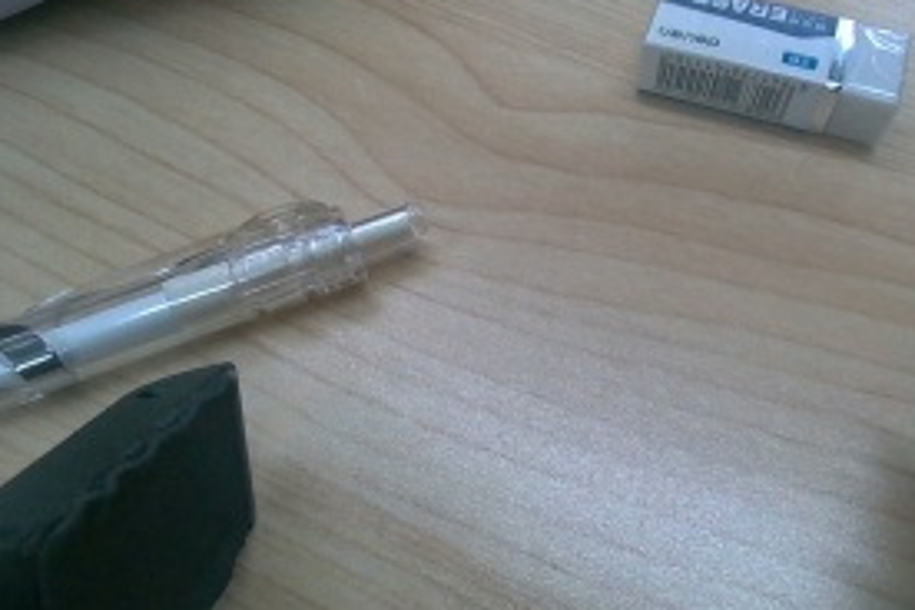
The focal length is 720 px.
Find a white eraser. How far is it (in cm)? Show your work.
Pixel: (793, 67)
Edge pixels: (649, 35), (901, 91)
Apparent size = sqrt((901 - 649)^2 + (91 - 35)^2) = 258 px
Actual size ≈ 4.3 cm
Depth = focal length * actual size / apparent size = 720 * 4.3 / 258 = 12.0 cm
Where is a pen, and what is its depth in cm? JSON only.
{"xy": [296, 253], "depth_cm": 10.6}
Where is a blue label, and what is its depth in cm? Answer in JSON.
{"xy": [800, 24], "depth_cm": 12.3}
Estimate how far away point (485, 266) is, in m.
0.115
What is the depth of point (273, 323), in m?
0.111
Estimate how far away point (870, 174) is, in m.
0.123
